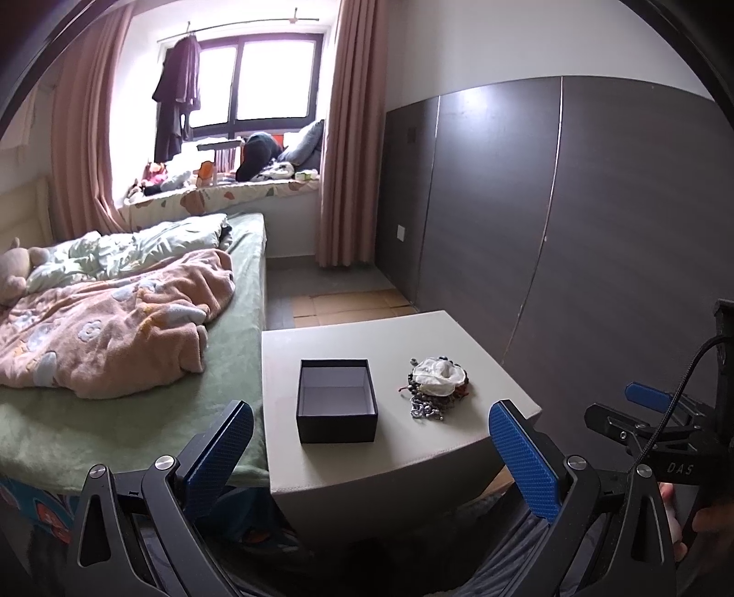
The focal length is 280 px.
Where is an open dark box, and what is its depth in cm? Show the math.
Pixel: (337, 401)
Opposite edges: (297, 401), (375, 401)
Span in the image = 375 - 297 = 78 px
Actual span ~ 10.6 cm
Depth = focal length * actual span / span in the image = 280 * 10.6 / 78 = 38.1 cm
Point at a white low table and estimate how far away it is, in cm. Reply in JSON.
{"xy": [367, 340], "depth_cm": 58.1}
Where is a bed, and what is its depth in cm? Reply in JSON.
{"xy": [176, 417], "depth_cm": 35.2}
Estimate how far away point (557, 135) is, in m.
0.57
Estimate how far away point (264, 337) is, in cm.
55.7
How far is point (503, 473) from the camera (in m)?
0.73
